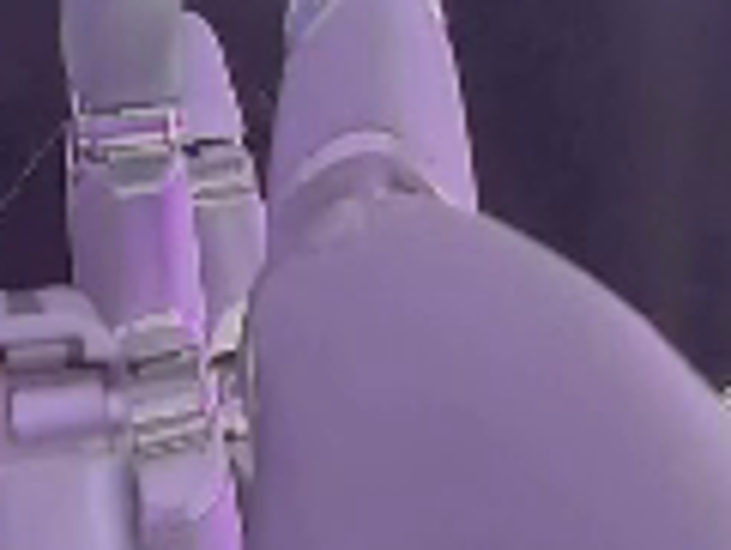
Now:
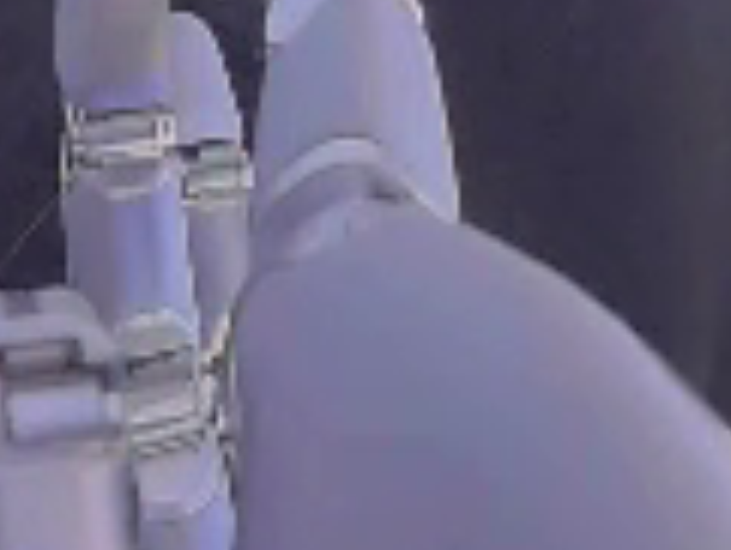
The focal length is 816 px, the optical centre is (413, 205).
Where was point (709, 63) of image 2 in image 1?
[665, 42]
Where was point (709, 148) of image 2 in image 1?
[667, 126]
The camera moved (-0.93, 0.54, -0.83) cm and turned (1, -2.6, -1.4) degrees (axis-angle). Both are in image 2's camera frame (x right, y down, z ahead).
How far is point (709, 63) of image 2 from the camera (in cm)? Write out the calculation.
Match in image 1: (665, 42)
Lens distortion: too large to triangulate
Estimated depth ≈ 106.8 cm
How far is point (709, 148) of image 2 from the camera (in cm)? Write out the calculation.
Match in image 1: (667, 126)
Lens distortion: too large to triangulate
Estimated depth ≈ 111.8 cm
